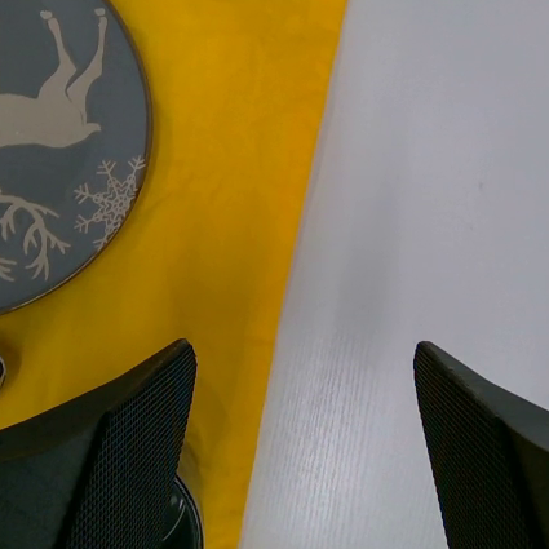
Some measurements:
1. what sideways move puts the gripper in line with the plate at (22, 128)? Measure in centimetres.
15.0 cm to the left, more or less.
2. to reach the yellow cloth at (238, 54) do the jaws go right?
No.
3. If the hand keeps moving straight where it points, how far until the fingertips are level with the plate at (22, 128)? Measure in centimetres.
Roughly 15.4 cm.
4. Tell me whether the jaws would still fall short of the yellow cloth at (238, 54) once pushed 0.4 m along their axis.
No.
